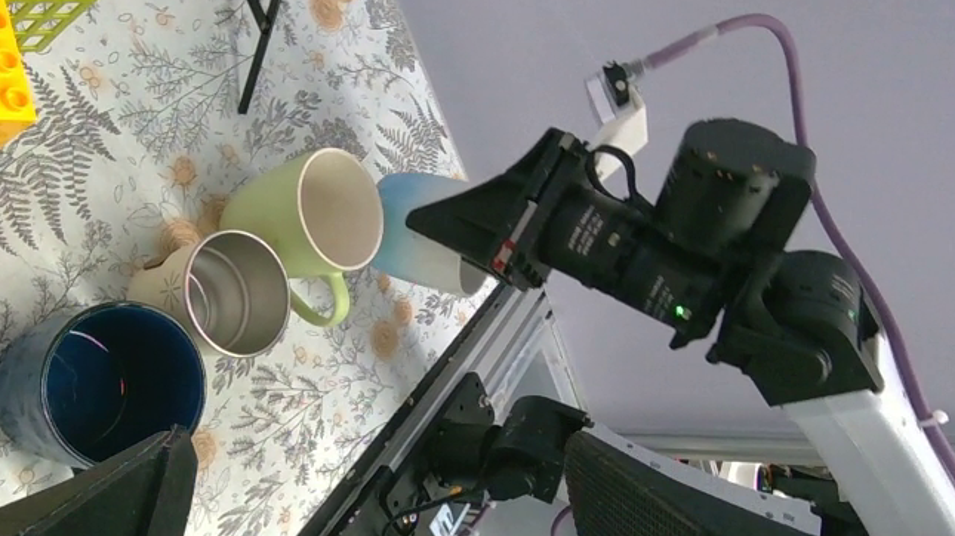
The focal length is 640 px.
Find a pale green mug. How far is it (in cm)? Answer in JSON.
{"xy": [323, 216], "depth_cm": 46.1}
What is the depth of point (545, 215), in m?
0.40
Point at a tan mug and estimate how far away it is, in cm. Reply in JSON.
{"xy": [218, 283], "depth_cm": 43.8}
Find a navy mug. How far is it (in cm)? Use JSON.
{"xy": [96, 384], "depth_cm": 39.0}
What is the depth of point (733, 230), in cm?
33.9
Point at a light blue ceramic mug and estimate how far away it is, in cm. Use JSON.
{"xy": [410, 258], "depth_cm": 49.6}
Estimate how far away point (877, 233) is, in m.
0.62
